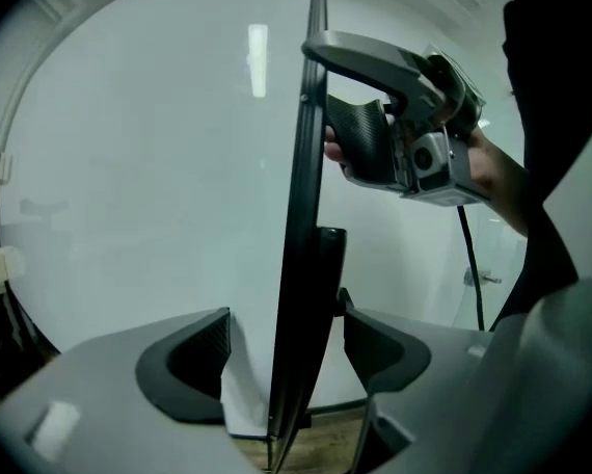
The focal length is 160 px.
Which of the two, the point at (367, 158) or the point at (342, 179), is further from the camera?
the point at (342, 179)

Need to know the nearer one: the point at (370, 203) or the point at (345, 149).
the point at (345, 149)

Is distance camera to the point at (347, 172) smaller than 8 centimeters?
no

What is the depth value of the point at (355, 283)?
36.2 centimeters

